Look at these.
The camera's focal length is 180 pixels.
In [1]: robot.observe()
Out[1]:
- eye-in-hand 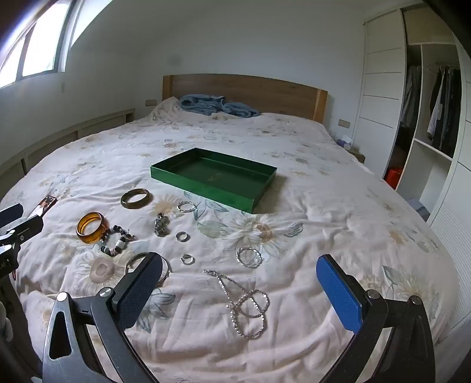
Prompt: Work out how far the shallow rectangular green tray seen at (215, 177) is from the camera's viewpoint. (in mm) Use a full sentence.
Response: The camera is separated from the shallow rectangular green tray seen at (215, 177) by 510 millimetres.

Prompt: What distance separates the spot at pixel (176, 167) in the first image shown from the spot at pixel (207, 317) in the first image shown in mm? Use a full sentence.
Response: The real-world distance between the spot at pixel (176, 167) in the first image shown and the spot at pixel (207, 317) in the first image shown is approximately 461 millimetres.

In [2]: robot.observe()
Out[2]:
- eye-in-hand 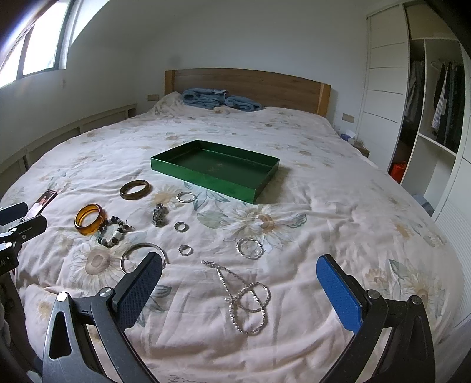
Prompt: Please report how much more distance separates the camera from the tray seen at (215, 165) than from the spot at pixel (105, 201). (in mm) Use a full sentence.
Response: With the spot at pixel (105, 201) set to zero depth, the tray seen at (215, 165) sits at 186 millimetres.

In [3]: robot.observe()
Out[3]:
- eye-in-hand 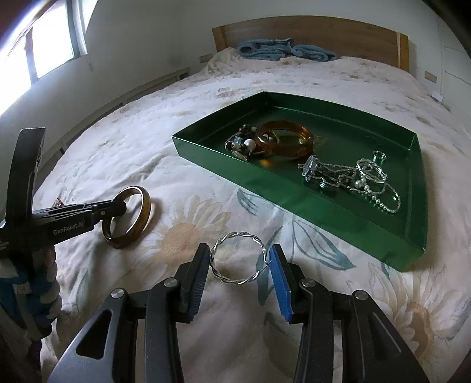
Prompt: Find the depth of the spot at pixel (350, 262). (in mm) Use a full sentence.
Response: From the viewpoint of this photo, the spot at pixel (350, 262) is 109 millimetres away.

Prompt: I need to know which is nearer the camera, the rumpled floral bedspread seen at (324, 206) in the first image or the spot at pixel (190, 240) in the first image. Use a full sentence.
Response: Of the rumpled floral bedspread seen at (324, 206) in the first image and the spot at pixel (190, 240) in the first image, the lower depth value goes to the spot at pixel (190, 240) in the first image.

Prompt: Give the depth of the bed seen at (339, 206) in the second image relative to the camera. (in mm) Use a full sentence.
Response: Relative to the camera, the bed seen at (339, 206) in the second image sits at a depth of 383 millimetres.

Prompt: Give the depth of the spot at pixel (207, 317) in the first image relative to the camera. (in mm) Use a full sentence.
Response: By my estimate, the spot at pixel (207, 317) in the first image is 191 millimetres from the camera.

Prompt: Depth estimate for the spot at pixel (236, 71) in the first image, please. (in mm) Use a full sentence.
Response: From the lens, the spot at pixel (236, 71) in the first image is about 1623 millimetres away.

